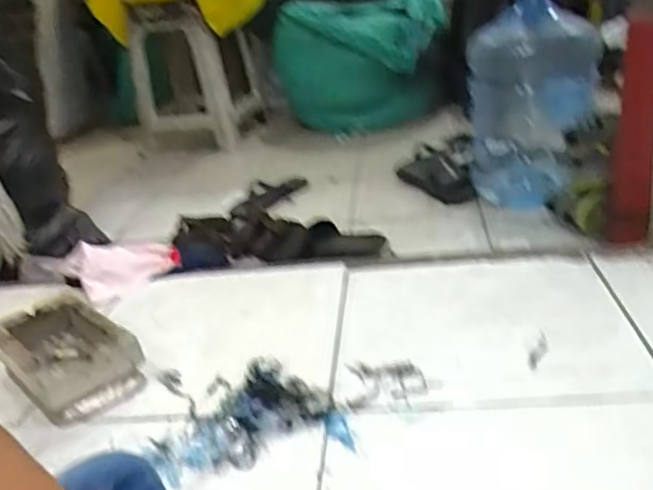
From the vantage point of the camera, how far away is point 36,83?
1401mm

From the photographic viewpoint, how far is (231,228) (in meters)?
1.396

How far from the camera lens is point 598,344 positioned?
74.4 centimetres

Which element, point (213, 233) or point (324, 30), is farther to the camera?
point (324, 30)

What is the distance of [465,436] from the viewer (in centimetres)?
65.5

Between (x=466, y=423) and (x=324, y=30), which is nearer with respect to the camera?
(x=466, y=423)

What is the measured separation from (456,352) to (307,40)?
1.252m

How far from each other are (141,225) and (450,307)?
1.024 m

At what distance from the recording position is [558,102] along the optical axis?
1231mm

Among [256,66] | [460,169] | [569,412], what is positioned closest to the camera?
[569,412]

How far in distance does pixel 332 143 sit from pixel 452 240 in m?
0.725

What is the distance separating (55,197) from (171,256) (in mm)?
527

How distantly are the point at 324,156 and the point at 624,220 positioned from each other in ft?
3.094

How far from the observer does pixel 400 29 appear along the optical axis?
1776 millimetres

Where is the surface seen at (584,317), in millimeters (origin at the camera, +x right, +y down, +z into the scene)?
(336, 95, 789)

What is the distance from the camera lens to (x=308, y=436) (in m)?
0.690

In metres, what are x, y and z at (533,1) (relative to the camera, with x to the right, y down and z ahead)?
(0.441, -0.518, 1.324)

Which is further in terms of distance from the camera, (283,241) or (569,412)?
(283,241)

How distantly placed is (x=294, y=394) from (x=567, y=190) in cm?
74.6

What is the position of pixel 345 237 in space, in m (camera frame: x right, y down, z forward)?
(0.040, -0.014, 1.244)

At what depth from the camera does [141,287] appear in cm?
105.7

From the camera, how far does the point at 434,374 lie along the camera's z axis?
0.749 metres

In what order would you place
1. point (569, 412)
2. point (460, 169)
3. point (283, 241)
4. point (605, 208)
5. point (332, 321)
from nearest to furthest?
point (569, 412)
point (332, 321)
point (605, 208)
point (283, 241)
point (460, 169)
